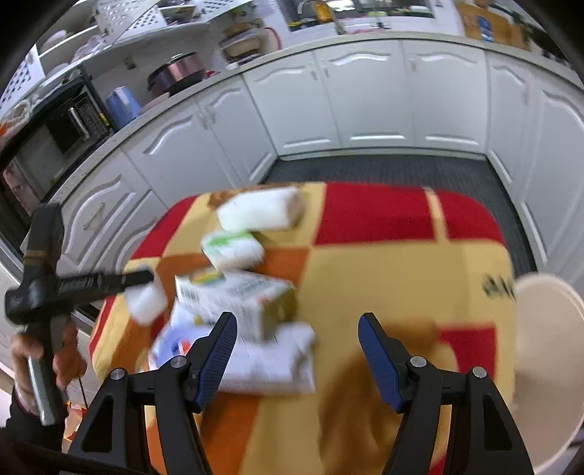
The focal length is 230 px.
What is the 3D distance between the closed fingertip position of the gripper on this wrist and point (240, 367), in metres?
0.056

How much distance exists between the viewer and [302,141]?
1.304m

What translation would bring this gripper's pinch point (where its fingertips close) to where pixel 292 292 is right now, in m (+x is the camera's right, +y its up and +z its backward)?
(-0.002, 0.009, -0.054)

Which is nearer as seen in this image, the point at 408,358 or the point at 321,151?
the point at 408,358

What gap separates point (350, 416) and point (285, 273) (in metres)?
0.141

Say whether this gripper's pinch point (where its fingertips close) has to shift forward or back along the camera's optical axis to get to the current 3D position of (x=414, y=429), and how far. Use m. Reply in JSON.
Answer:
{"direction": "back", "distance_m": 0.086}

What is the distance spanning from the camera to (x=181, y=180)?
0.794 meters

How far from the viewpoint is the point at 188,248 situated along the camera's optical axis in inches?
12.03

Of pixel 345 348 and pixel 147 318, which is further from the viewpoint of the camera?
pixel 147 318

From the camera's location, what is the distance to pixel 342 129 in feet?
3.769

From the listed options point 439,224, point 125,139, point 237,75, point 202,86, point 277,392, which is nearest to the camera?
point 277,392

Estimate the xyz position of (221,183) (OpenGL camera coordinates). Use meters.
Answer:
(-0.355, 0.368, -1.010)

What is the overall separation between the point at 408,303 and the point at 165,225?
421 millimetres

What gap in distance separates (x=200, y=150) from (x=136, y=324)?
33.75 inches

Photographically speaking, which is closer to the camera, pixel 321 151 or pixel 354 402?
pixel 354 402

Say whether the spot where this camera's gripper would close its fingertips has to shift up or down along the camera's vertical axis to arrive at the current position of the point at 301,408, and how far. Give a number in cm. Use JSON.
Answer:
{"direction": "down", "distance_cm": 7.2}

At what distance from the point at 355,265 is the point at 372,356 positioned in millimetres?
115

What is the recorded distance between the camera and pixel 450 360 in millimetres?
121

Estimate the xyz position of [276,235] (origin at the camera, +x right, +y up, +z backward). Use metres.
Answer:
(-0.021, 0.027, -0.255)

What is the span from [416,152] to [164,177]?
51.50 inches

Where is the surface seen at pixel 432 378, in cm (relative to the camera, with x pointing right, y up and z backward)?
(4.9, -4.3, -6.1)

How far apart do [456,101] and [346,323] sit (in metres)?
1.294

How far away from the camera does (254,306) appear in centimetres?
14.8

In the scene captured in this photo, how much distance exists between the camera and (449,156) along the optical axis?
0.996 meters

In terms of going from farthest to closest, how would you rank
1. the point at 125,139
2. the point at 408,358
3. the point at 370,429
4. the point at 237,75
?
1. the point at 237,75
2. the point at 125,139
3. the point at 370,429
4. the point at 408,358

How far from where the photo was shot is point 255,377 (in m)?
0.135

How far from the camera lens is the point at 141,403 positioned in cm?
5.9
